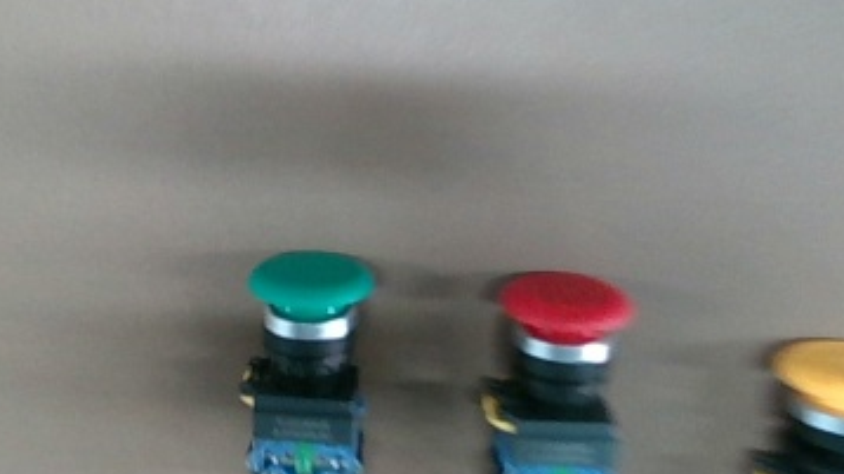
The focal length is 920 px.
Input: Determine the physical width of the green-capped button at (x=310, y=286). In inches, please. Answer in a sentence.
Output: The breadth of the green-capped button at (x=310, y=286) is about 1.5 inches.
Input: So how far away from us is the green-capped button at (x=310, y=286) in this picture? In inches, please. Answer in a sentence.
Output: Relative to the camera, the green-capped button at (x=310, y=286) sits at a depth of 10.9 inches.
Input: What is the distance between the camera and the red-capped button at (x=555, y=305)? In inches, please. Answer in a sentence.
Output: The camera sees the red-capped button at (x=555, y=305) at a depth of 10.8 inches.
